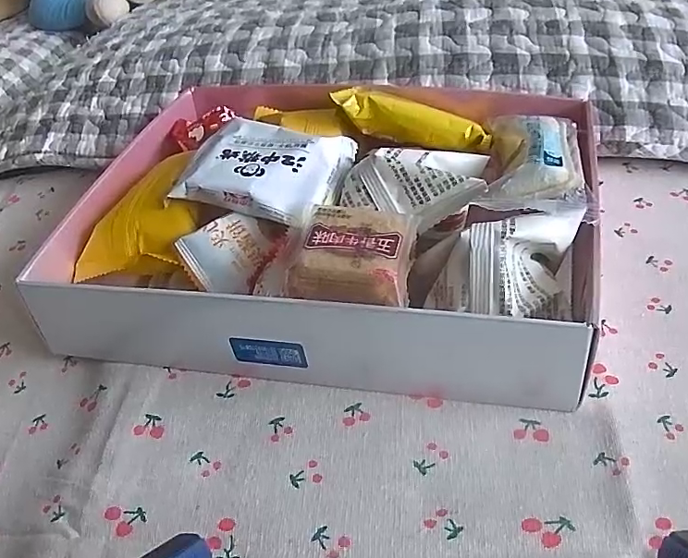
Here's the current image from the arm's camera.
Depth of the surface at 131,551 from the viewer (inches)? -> Approximately 9.0 in
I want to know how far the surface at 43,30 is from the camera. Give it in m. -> Approximately 0.711 m
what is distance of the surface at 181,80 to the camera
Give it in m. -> Approximately 0.482 m
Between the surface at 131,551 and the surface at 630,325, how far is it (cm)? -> Approximately 22.9 cm
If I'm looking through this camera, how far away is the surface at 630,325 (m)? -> Approximately 0.290 m
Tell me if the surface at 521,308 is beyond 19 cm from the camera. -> Yes
